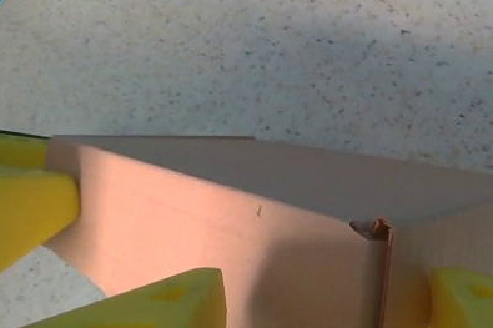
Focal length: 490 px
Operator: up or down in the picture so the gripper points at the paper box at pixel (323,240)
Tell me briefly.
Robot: Up, as the camera sees it.
